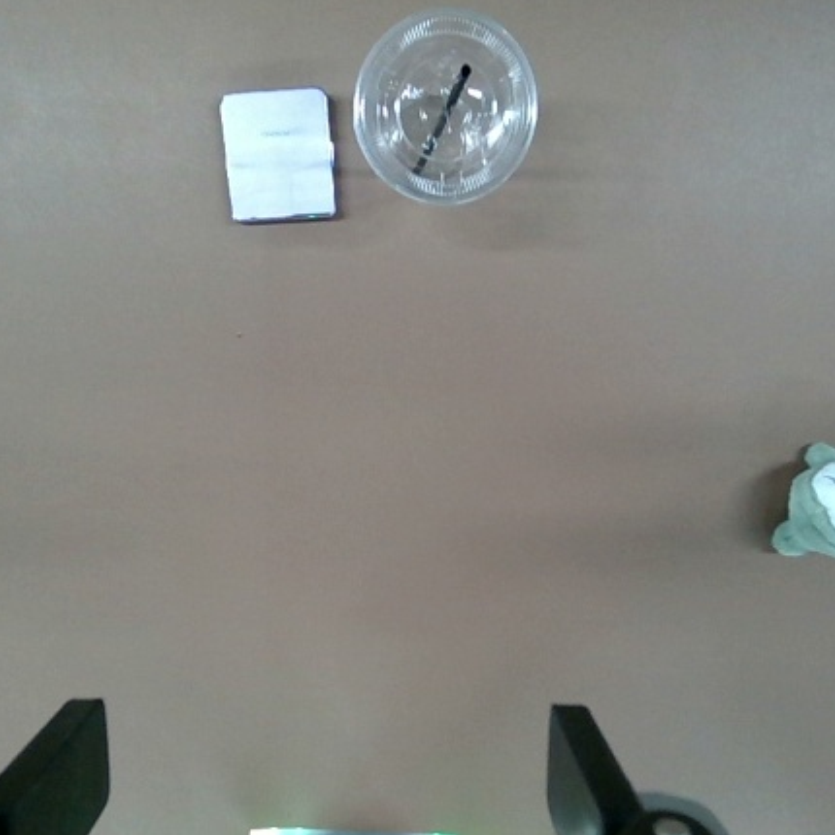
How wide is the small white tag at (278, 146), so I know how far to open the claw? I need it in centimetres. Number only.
7.6
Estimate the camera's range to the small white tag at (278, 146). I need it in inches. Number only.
20.8
